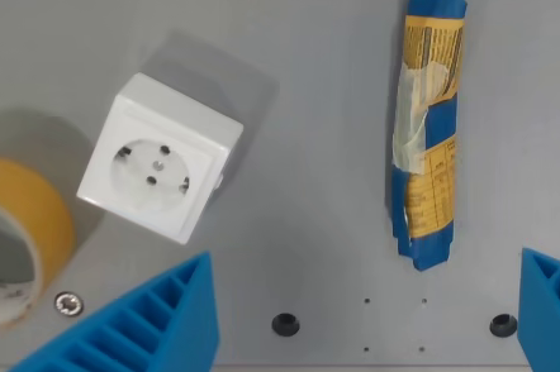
true width of the white socket cube (m): 0.06
the white socket cube distance to camera (m): 0.41
